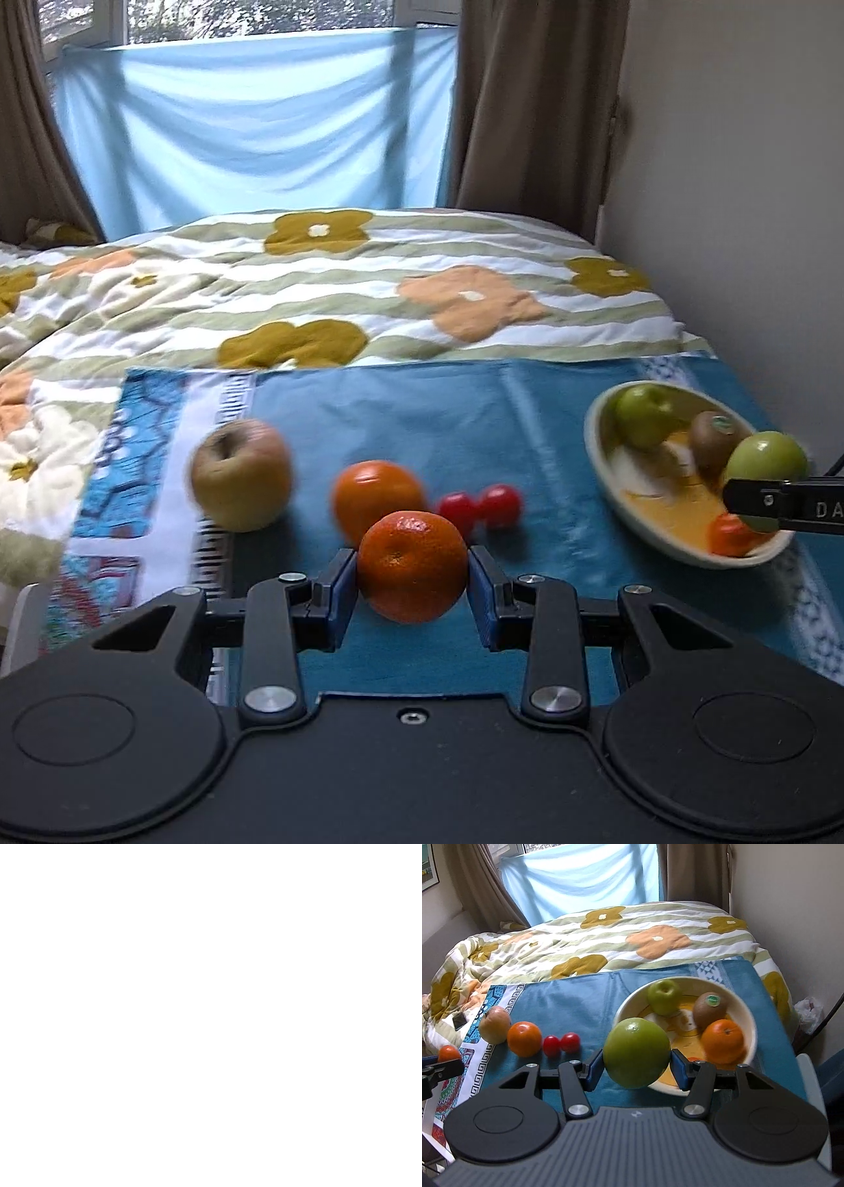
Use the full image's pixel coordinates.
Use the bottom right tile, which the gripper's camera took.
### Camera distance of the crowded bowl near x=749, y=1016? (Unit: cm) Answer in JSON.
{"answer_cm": 25.4}

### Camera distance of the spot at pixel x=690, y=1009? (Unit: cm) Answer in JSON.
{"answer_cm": 31.7}

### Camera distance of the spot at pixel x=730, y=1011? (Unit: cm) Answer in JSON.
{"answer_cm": 29.0}

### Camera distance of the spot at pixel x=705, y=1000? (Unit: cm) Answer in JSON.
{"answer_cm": 27.7}

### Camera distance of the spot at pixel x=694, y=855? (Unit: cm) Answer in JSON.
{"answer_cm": 103.0}

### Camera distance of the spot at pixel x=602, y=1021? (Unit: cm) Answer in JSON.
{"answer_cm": 33.1}

